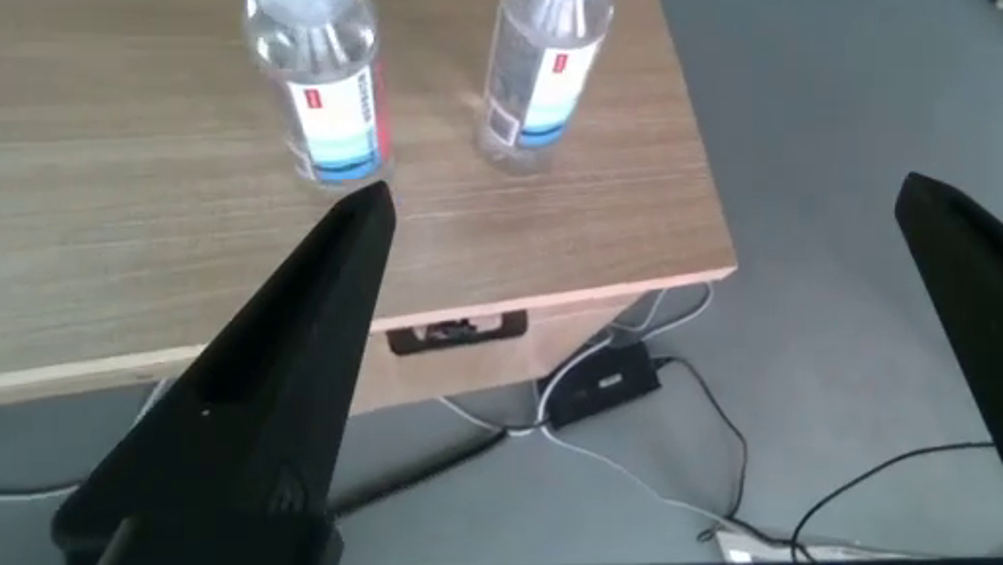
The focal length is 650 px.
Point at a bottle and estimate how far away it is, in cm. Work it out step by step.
Pixel: (311, 34)
Opposite edges: (256, 59), (379, 38)
Span in the image = √((379 - 256)² + (59 - 38)²) = 125 px
Actual span ≈ 5.1 cm
Distance = focal length × actual span / span in the image = 650 × 5.1 / 125 = 26.5 cm
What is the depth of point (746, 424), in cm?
124.5
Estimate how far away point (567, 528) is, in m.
1.110
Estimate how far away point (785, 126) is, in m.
1.481
